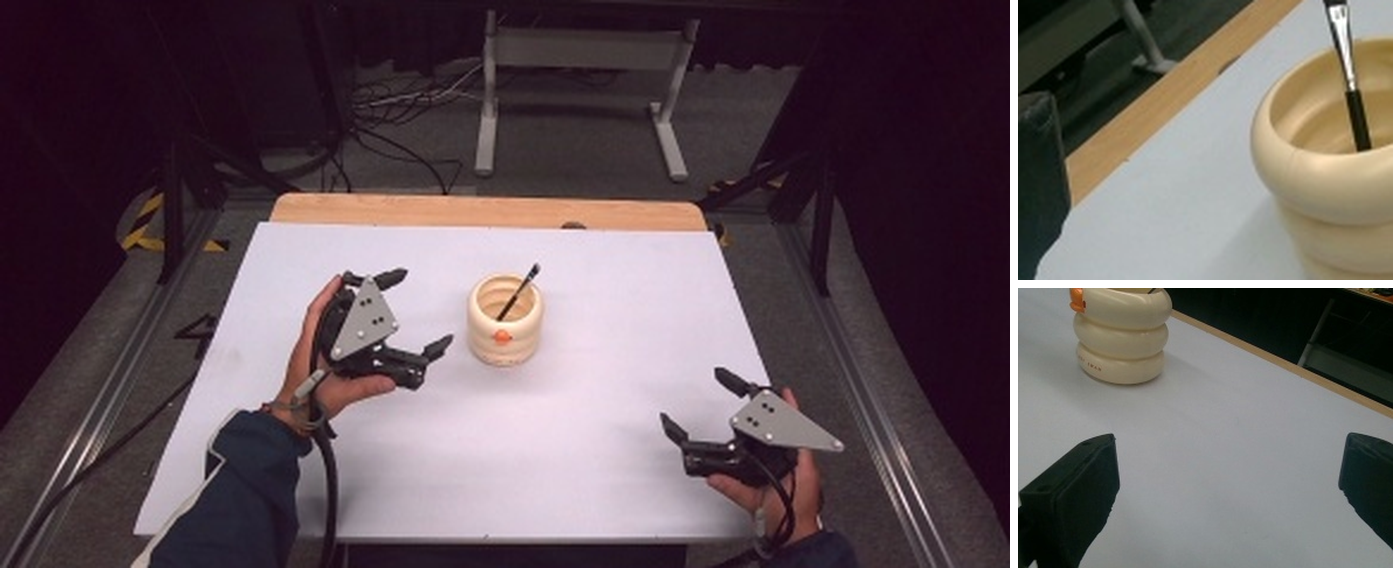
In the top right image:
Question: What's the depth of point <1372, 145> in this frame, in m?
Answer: around 0.264 m

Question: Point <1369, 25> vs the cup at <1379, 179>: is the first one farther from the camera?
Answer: yes

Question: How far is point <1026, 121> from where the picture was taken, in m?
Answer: around 0.085 m

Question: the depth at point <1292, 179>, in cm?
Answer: around 20.0 cm

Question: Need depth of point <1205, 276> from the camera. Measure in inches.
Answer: around 11.8 in

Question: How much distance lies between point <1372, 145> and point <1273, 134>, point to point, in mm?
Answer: around 79 mm

